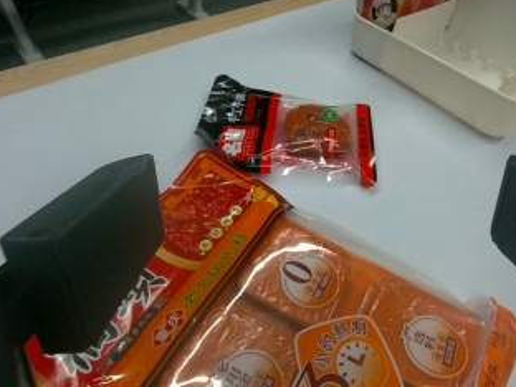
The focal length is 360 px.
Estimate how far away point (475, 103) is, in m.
0.349
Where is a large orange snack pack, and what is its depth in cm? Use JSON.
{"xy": [290, 308], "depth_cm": 20.8}
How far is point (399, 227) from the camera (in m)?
0.279
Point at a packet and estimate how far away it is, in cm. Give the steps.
Pixel: (273, 131)
Edges: (202, 115), (372, 151)
Apparent size = sqrt((372 - 202)^2 + (151 - 115)^2) = 174 px
Physical size ≈ 15.4 cm
Distance from the camera = focal length * physical size / apparent size = 360 * 15.4 / 174 = 31.9 cm
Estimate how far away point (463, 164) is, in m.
0.338
